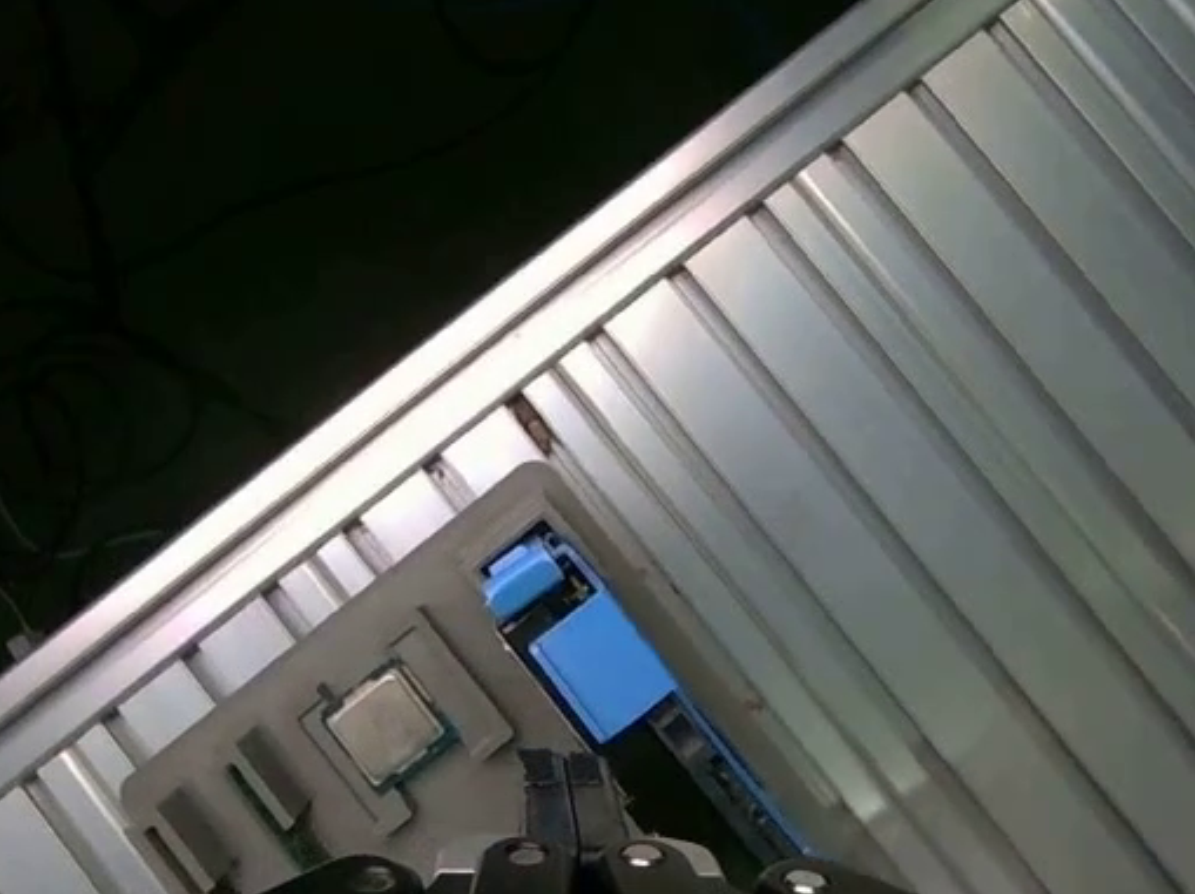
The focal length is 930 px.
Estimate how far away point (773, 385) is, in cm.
35.9
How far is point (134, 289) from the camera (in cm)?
120.8
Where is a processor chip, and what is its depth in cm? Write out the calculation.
Pixel: (381, 723)
Opposite edges: (356, 687), (414, 764)
Span in pixels = √((414 - 356)² + (764 - 687)²) = 96 px
Actual span ≈ 3.5 cm
Distance = focal length × actual span / span in pixels = 930 × 3.5 / 96 = 33.9 cm
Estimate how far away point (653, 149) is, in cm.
120.1
